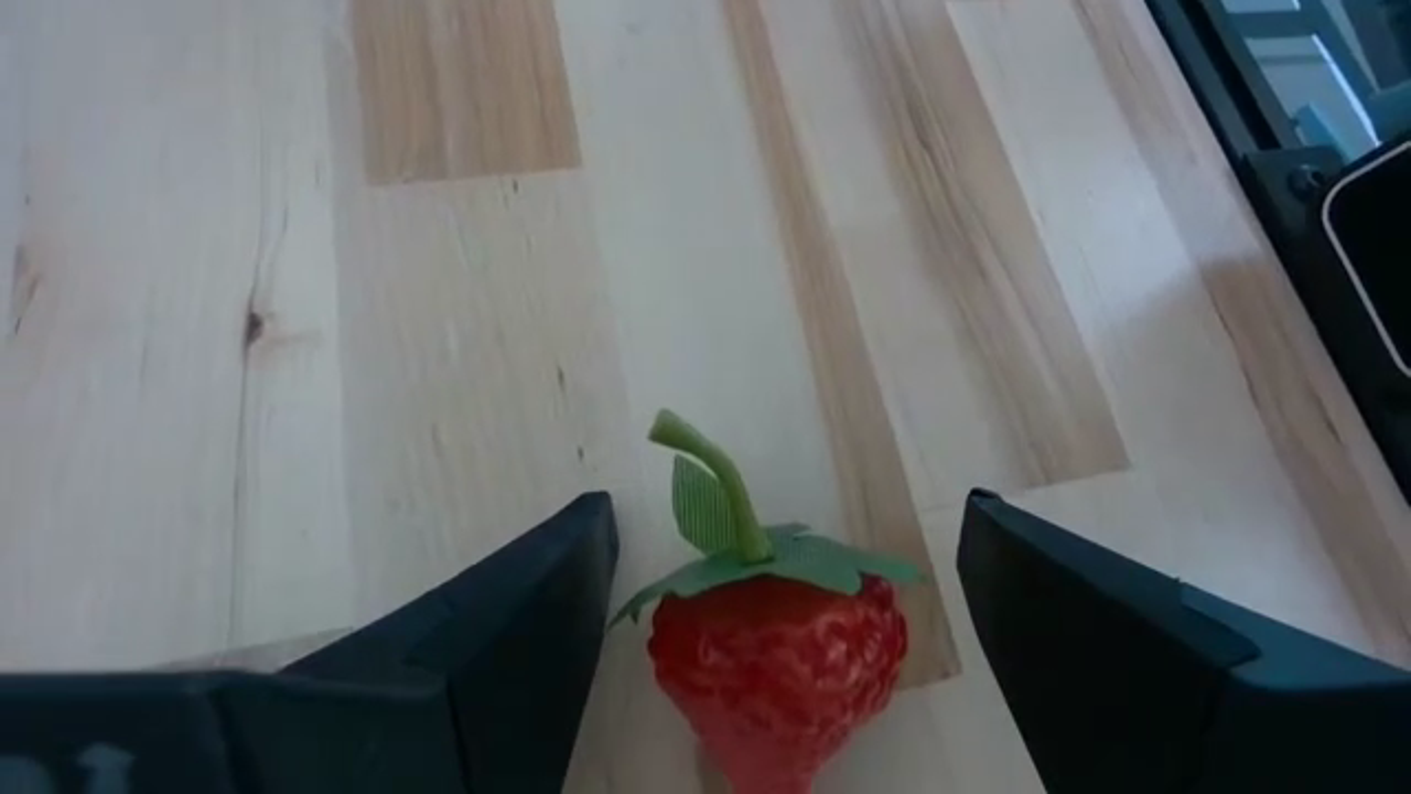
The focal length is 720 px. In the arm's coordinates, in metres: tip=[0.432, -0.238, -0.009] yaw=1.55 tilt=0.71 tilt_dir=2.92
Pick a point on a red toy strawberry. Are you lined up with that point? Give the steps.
Red toy strawberry: at (777, 649)
Where the gripper would land if lowered straight down: (778, 529)
Gap right in the picture ~ -0.004 m
Gap up in the picture ~ -0.018 m
Picture right, in the arm's axes = (cos(yaw), sin(yaw)) = (cos(1.55), sin(1.55)) = (0.021, 1.000)
Picture up, in the arm's axes = (-sin(yaw), cos(yaw)) = (-1.000, 0.021)
Move = gap right * picture right + gap up * picture up = -0.004 * (0.021, 1.000) + (-0.018) * (-1.000, 0.021) = (0.018, -0.004) m
New position = tip + move = (0.432, -0.238) + (0.018, -0.004) = (0.450, -0.242) m
Distance to move = sqrt(0.018**2 + (-0.004)**2) = 0.018 m
Lined up (within 0.02 m)? 0.018 < 0.02, so yes
